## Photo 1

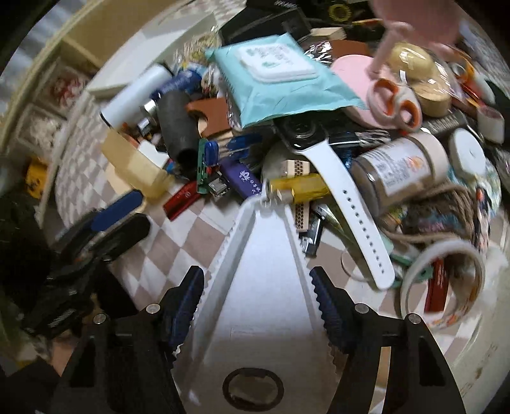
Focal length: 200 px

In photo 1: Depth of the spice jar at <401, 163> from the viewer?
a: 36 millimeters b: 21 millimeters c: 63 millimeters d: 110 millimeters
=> d
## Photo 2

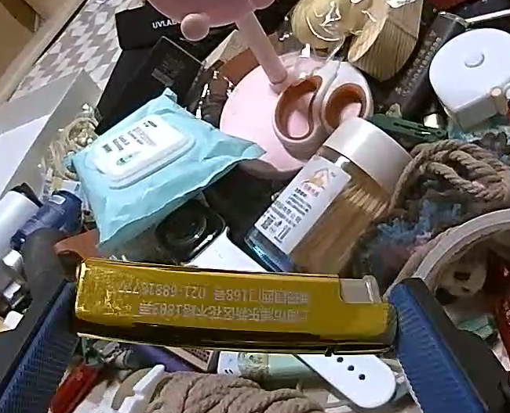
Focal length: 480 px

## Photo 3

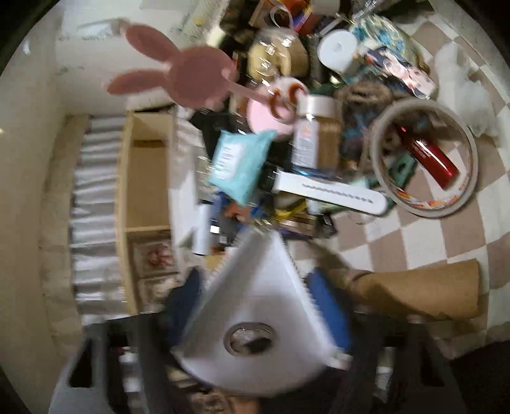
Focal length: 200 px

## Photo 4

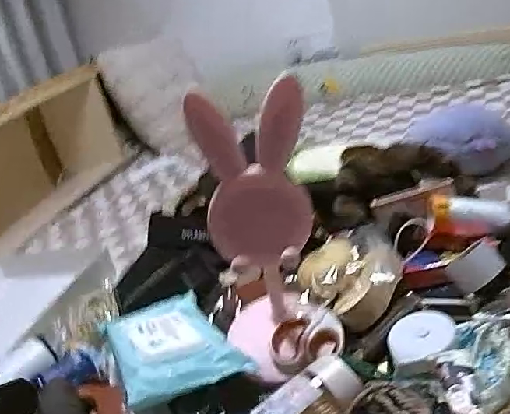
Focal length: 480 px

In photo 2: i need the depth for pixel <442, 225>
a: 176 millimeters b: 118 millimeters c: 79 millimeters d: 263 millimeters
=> a
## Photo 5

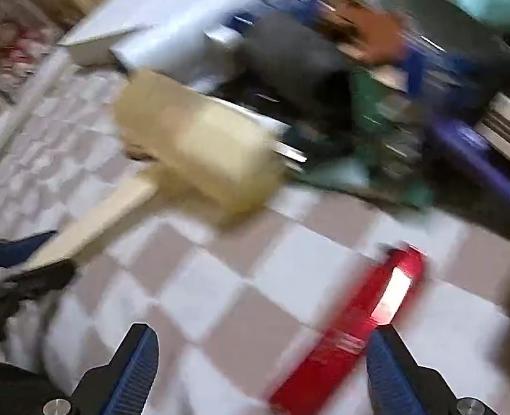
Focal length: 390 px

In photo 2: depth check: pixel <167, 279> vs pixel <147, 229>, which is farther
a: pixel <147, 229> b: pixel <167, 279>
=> a
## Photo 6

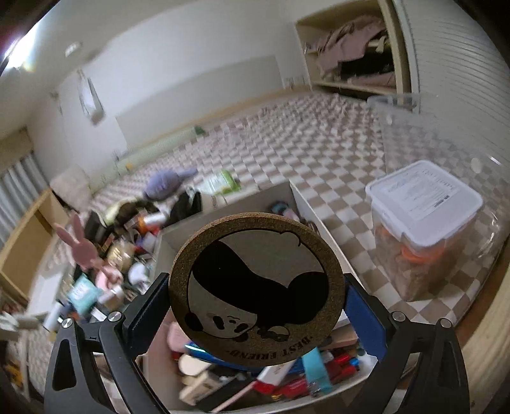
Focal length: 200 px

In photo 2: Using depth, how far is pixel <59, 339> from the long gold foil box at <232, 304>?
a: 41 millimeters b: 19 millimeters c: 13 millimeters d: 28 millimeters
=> a
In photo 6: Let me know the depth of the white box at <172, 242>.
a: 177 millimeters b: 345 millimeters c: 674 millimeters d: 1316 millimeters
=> b
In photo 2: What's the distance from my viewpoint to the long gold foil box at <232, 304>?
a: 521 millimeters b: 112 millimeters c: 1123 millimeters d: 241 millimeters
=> b
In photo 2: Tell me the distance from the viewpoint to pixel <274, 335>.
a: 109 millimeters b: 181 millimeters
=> a
